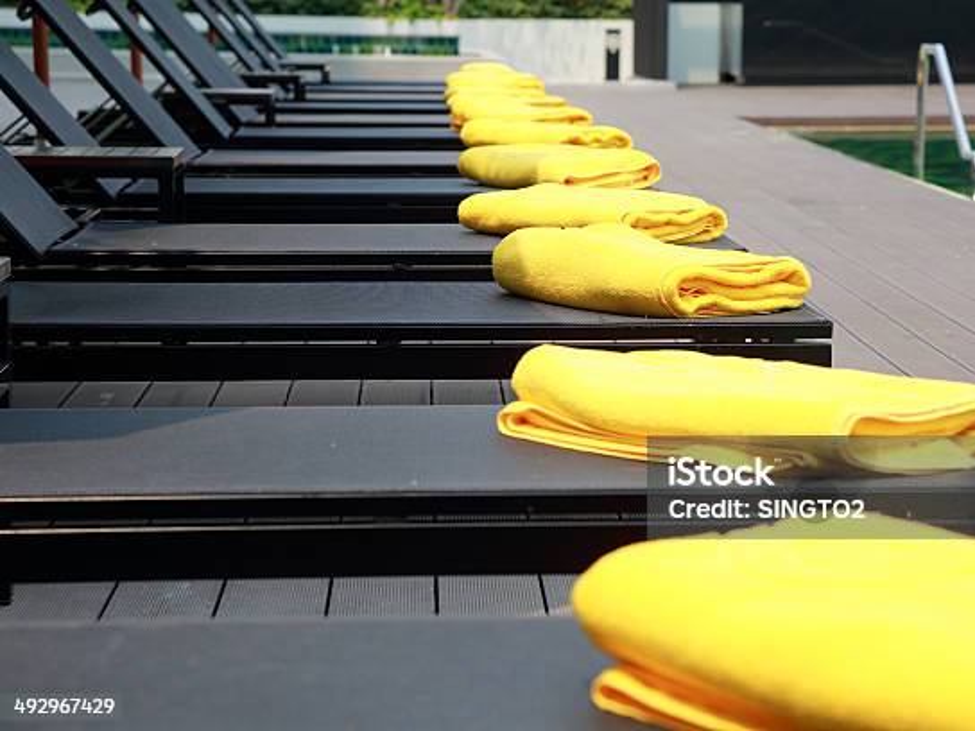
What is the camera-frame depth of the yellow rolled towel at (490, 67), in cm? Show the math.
Edge pixels: (459, 67), (515, 69)
Actual size across the view ≈ 27.3 cm
Size in the image = sqrt((515 - 459)^2 + (69 - 67)^2) = 56 px
Focal length ≈ 1860 px
Distance = focal length * actual size / size in the image = 1860 * 27.3 / 56 = 906.8 cm
